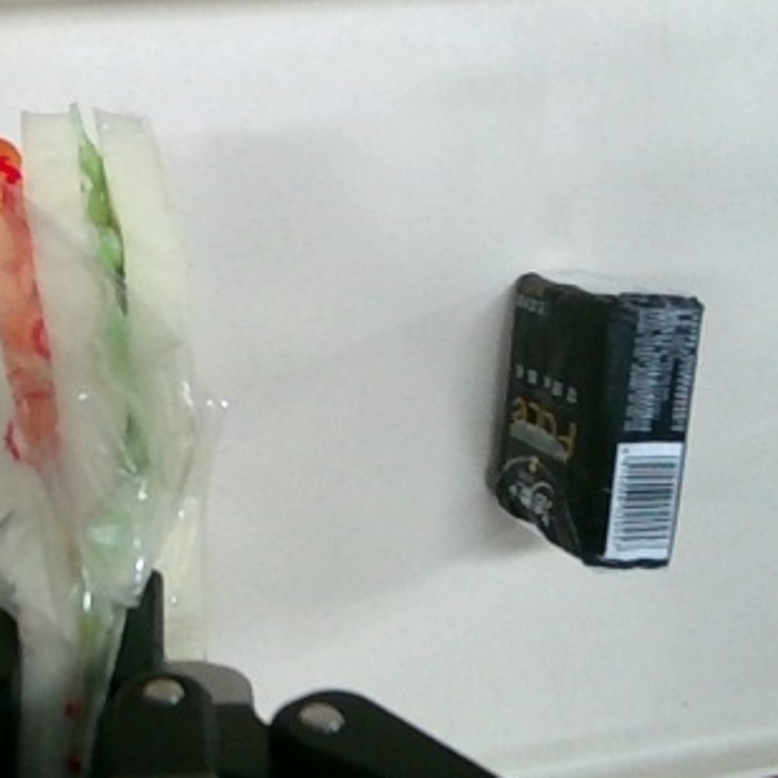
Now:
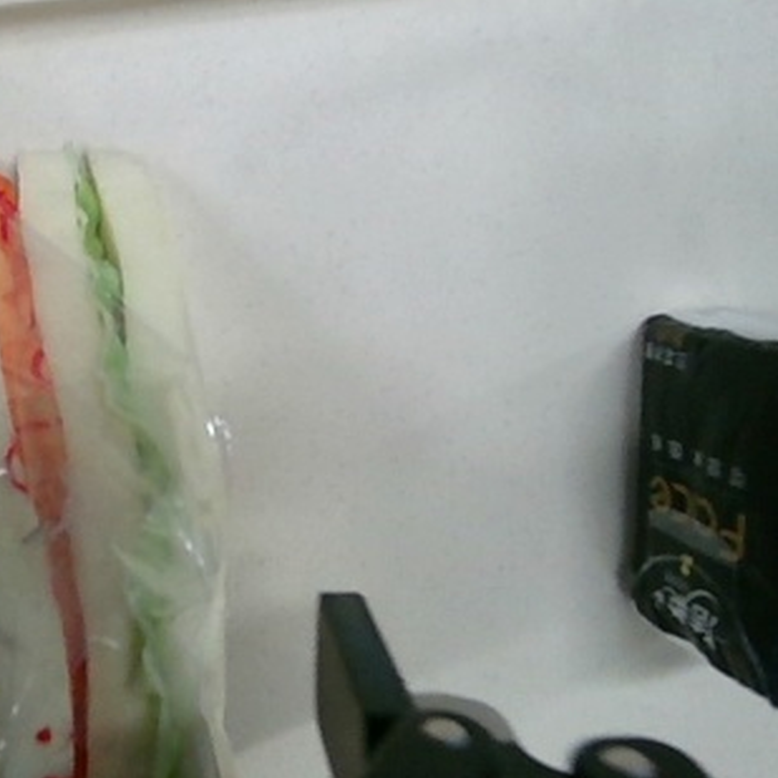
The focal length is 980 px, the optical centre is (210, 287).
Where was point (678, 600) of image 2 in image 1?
[526, 491]
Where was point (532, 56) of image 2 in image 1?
[445, 62]
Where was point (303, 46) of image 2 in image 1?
[266, 42]
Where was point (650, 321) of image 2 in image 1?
[523, 277]
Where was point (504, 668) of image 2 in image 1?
[393, 544]
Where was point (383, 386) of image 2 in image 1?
[313, 317]
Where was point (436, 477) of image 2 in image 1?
[349, 391]
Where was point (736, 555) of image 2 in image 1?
[567, 453]
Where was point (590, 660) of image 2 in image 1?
[459, 541]
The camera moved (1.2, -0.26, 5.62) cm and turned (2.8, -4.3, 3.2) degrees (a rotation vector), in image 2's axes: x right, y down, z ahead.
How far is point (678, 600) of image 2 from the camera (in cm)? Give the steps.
In image 1: (526, 491)
Lens distortion: small
Corrected for the turn = (526, 491) rotated by (-2.8, 4.3, -3.2) degrees = (626, 527)
Disparity in y = 527 - 600 = -73 px
Pixels from centre = 527 - 287 = 240 px
Depth = (focal length * move down - pixels from centre * move ahead) / disparity = (980 * (-0.26) - 240 * 5.62) / (-73) = (-254.8 - 1348.8) / (-73) = -1603.6 / (-73) = 22.0 cm
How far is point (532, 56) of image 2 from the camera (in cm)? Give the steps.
In image 1: (445, 62)
Lens distortion: small
Corrected for the turn = (445, 62) rotated by (-2.8, 4.3, -3.2) degrees = (510, 93)
Disparity in y = 93 - 56 = 37 px
Pixels from centre = 93 - 287 = -194 px
Depth = (focal length * move down - pixels from centre * move ahead) / disparity = (980 * (-0.26) - (-194) * 5.62) / 37 = (-254.8 - (-1090.28)) / 37 = 835.48 / 37 = 22.6 cm
